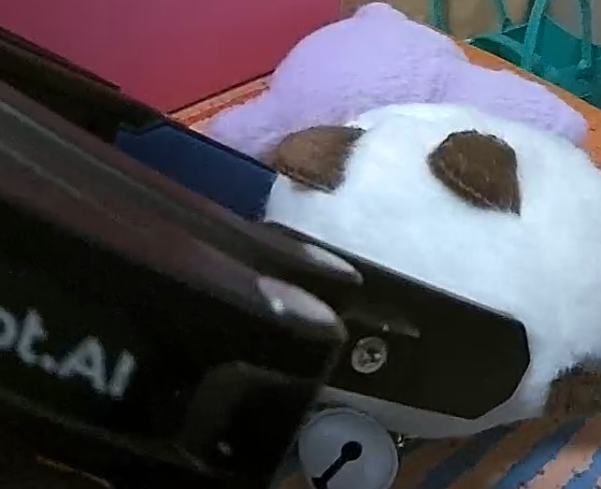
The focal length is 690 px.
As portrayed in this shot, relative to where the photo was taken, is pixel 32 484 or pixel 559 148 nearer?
pixel 32 484

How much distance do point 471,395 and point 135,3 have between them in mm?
177

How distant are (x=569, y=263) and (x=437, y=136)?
3.2 cm

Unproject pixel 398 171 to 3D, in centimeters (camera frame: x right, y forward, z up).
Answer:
(1.7, 11.9, 1.2)

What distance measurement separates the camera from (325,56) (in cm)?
21.7

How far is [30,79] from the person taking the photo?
0.13m

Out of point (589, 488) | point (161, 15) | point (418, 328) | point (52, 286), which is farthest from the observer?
point (161, 15)

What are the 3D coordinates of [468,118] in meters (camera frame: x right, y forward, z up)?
(0.030, 0.122, 0.023)

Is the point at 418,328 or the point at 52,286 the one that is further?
the point at 418,328

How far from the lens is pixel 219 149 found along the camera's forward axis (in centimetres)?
15.4

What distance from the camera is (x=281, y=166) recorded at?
13.6 centimetres

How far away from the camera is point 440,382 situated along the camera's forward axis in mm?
105

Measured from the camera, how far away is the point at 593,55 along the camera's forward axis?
86.4 centimetres

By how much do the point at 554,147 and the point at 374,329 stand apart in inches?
1.98

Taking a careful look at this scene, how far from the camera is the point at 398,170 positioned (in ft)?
0.39

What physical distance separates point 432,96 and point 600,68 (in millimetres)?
792

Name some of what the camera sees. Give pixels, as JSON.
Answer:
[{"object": "small white bell", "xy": [344, 457]}]

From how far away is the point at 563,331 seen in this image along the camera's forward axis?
4.36 inches
